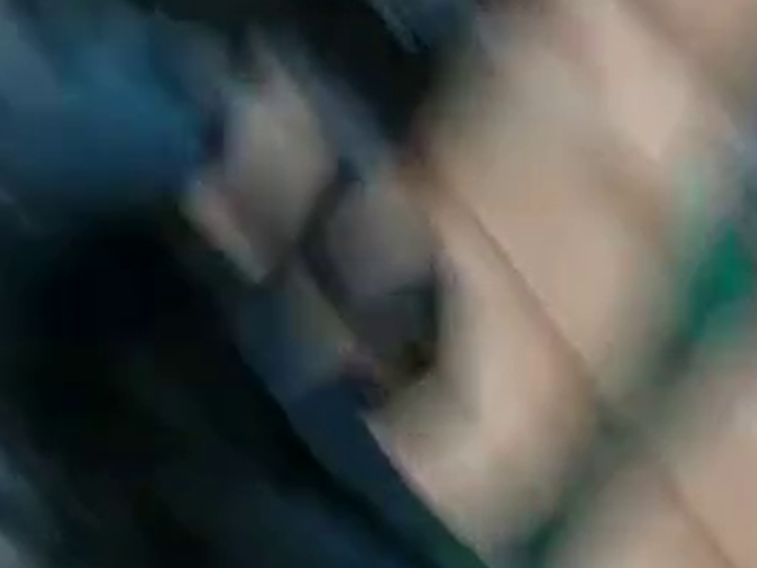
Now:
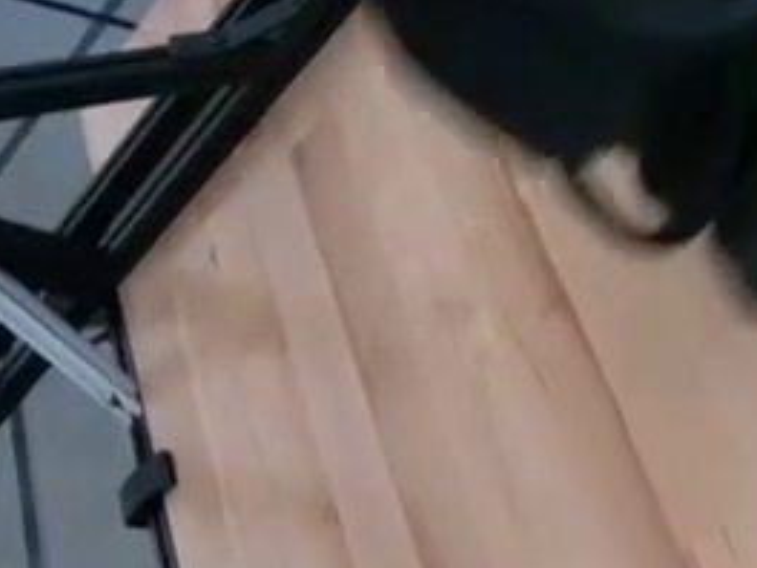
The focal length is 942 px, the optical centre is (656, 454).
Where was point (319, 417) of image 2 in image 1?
out of view
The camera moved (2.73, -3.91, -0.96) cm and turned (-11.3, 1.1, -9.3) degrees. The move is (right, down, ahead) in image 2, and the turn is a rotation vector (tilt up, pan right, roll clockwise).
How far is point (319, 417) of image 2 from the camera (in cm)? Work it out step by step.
Same point in image 1: out of view, so can't triangulate
Depth by eye ≈ 53.3 cm
